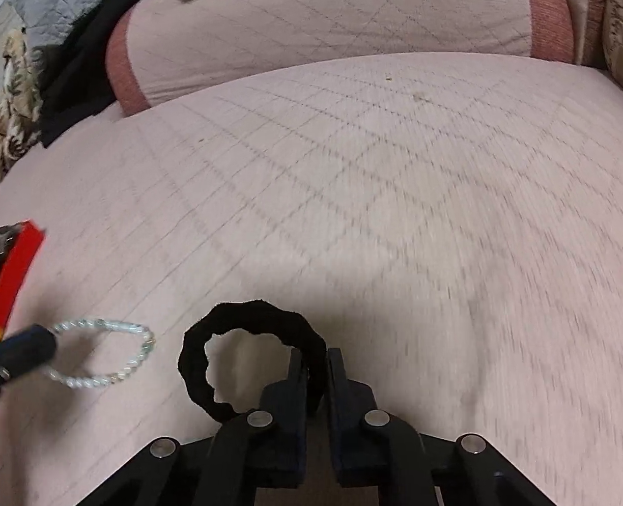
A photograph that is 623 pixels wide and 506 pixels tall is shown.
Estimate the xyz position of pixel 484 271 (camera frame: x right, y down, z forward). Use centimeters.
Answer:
(8.6, 0.8, 13.9)

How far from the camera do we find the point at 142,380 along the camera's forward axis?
14.6 centimetres

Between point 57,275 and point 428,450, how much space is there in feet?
1.021

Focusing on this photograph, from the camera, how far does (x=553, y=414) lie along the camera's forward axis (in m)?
0.090

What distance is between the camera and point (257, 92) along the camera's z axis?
12.73 inches

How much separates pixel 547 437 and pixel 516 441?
0.052 ft

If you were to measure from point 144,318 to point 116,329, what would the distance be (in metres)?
0.025

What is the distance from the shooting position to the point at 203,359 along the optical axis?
0.356ft

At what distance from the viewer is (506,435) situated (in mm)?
93

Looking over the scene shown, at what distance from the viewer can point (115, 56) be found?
39.7 centimetres

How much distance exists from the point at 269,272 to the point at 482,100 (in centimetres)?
23.9

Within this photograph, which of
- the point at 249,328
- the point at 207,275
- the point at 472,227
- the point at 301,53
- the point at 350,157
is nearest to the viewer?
the point at 249,328

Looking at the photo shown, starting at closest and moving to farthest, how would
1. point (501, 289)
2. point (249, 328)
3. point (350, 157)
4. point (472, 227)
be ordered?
1. point (249, 328)
2. point (501, 289)
3. point (472, 227)
4. point (350, 157)

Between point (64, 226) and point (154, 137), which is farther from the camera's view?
point (154, 137)

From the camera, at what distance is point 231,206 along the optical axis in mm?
209

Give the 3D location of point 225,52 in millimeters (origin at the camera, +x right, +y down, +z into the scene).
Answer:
(-127, -302, 386)

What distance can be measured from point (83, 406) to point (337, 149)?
0.812 feet

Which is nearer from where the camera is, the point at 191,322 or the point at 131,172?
the point at 191,322

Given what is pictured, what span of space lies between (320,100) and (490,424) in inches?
11.14

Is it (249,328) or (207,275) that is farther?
(207,275)

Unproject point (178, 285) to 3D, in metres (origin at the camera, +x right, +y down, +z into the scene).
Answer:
(-0.081, 0.019, 0.180)

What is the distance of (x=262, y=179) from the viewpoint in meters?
0.218

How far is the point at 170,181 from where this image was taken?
0.819 feet
